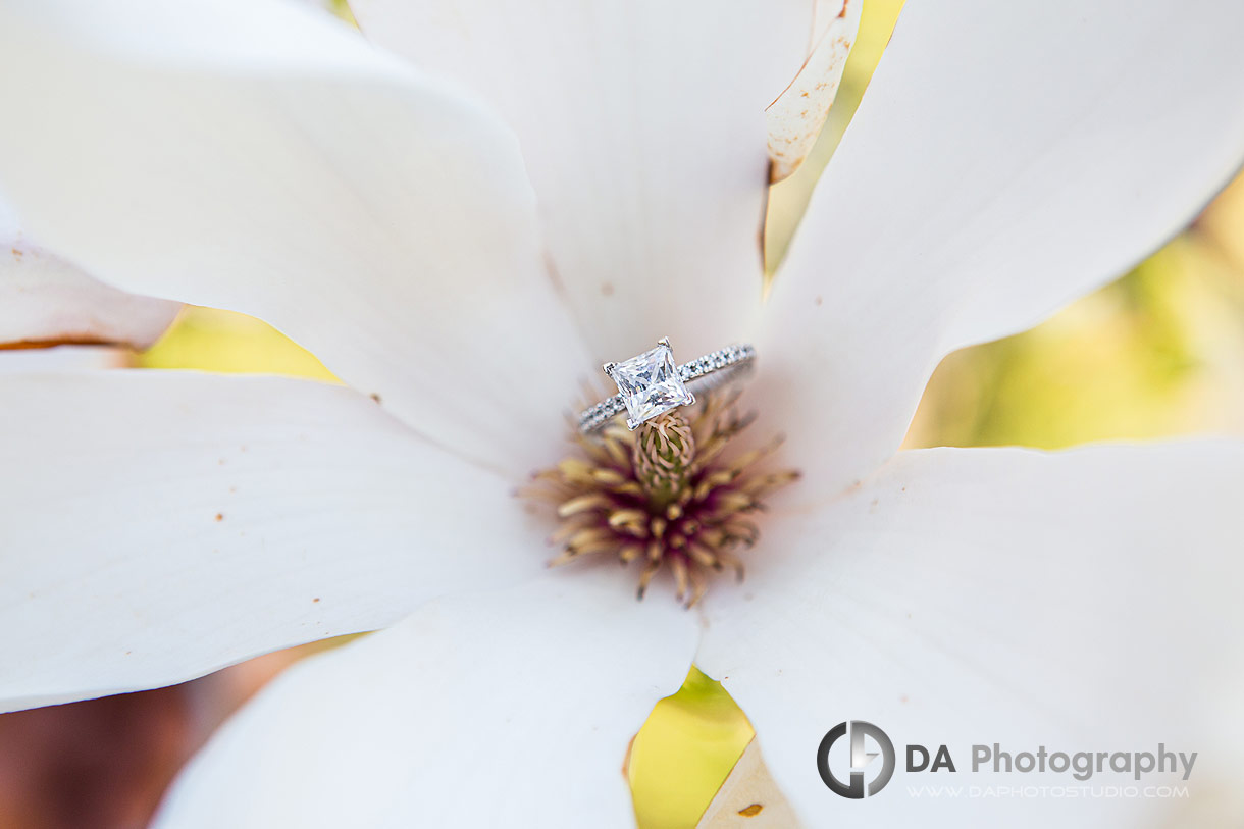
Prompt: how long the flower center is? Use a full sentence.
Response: The estimated length of the flower center is 0.030 m.

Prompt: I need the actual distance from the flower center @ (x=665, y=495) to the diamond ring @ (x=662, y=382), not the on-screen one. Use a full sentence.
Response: Measured in 3D, the distance from the flower center @ (x=665, y=495) to the diamond ring @ (x=662, y=382) is 0.018 m.

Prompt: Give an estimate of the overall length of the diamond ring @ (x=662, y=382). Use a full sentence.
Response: The estimate for the length of the diamond ring @ (x=662, y=382) is 0.019 m.

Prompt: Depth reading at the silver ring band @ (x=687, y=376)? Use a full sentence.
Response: The silver ring band @ (x=687, y=376) sits 0.145 m from the camera.

